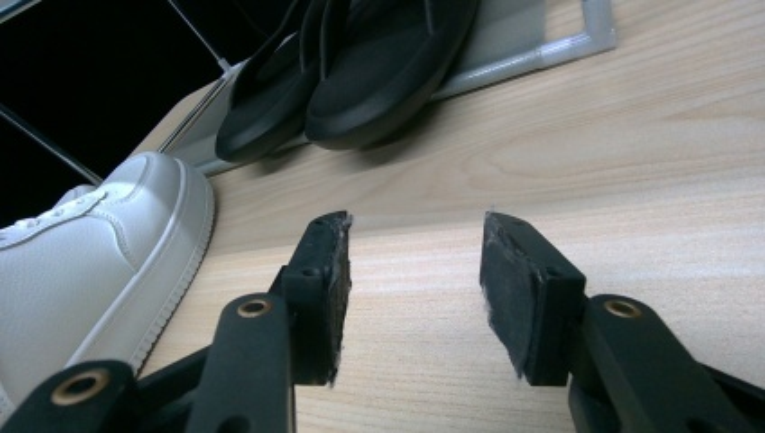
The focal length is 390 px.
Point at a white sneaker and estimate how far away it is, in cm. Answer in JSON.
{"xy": [100, 258], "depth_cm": 21.5}
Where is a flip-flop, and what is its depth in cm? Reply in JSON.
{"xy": [388, 58], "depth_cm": 22.2}
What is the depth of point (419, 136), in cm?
22.4
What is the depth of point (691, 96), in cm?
14.7
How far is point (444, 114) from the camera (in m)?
0.23
